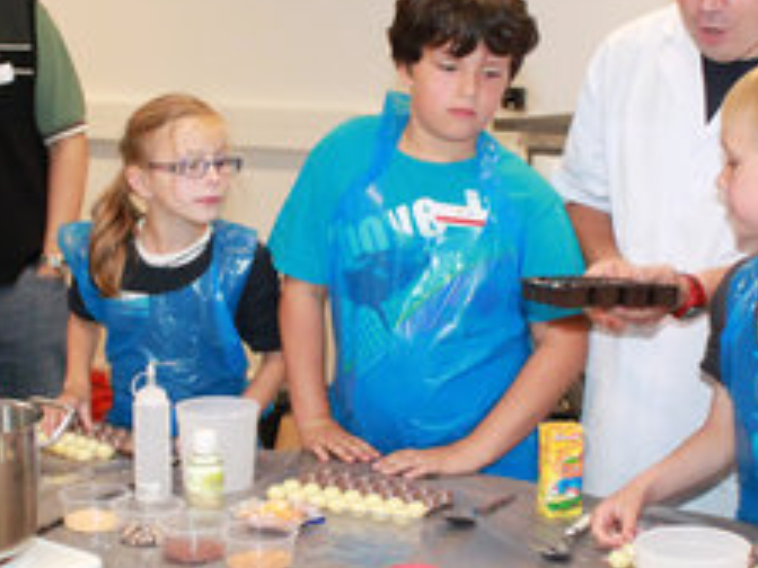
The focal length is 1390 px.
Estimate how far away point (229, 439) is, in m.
2.408
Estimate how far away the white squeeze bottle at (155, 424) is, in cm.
235.4
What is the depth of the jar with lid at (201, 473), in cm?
227.0
